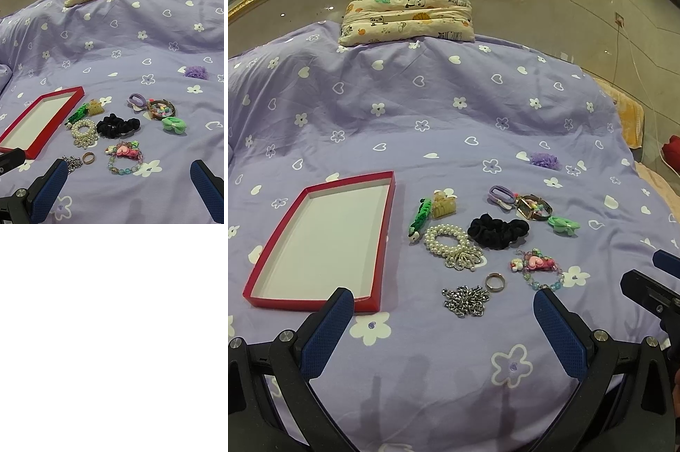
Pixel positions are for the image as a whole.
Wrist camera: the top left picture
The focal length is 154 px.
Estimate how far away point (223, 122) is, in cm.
26.8
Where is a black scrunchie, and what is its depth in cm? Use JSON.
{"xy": [117, 126], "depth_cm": 29.7}
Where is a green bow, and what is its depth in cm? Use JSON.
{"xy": [173, 125], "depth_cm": 26.7}
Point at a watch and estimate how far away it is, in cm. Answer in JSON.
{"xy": [161, 109], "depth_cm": 34.3}
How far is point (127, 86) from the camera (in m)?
0.46
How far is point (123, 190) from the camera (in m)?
0.19
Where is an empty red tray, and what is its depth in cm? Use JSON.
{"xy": [13, 127], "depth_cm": 40.9}
